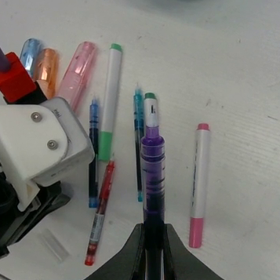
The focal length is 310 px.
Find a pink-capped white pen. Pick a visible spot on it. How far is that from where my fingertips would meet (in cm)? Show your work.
Where the fingertips would meet: pixel (155, 222), depth ≈ 14.9 cm
Pink-capped white pen: pixel (199, 184), depth ≈ 30.6 cm
Ahead = object depth - fingertip depth = 30.6 - 14.9 = 15.7 cm
Right of the fingertips ≈ 4.2 cm
Down from the fingertips ≈ -1.8 cm
Total distance = √(ahead² + right² + down²) = √(15.7² + 4.2² + (-1.8)²) = 16.4 cm
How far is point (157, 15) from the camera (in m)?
0.32
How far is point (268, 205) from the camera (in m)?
0.29
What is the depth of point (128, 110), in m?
0.33
